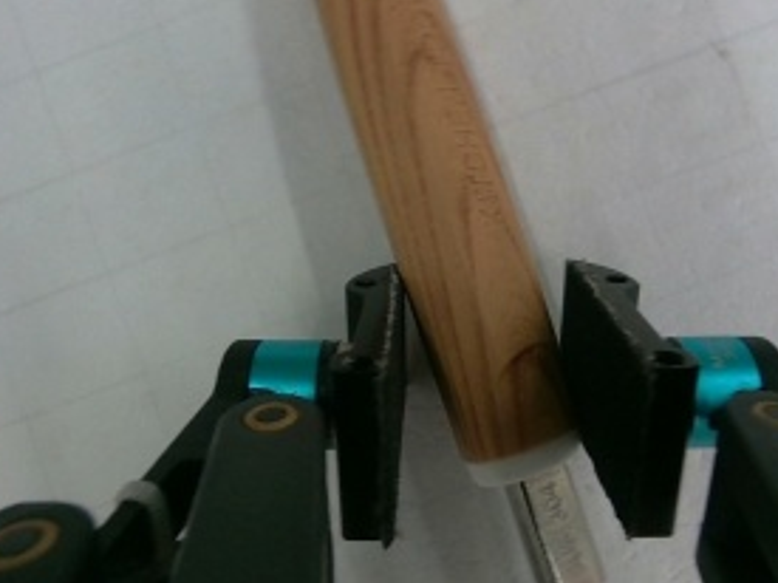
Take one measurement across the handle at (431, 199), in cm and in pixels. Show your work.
Actual size ≈ 1.9 cm
Edges: (384, 215), (504, 175)
Size in the image = sqrt((504 - 384)^2 + (215 - 175)^2) = 126 px
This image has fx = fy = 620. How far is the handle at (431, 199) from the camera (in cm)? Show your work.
Distance = focal length * actual size / size in the image = 620 * 1.9 / 126 = 9.3 cm
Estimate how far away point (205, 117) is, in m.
0.109
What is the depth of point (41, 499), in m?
0.108
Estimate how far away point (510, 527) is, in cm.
10.7
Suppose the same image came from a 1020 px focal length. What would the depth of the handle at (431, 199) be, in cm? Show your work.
Distance = focal length * actual size / size in the image = 1020 * 1.9 / 126 = 15.4 cm
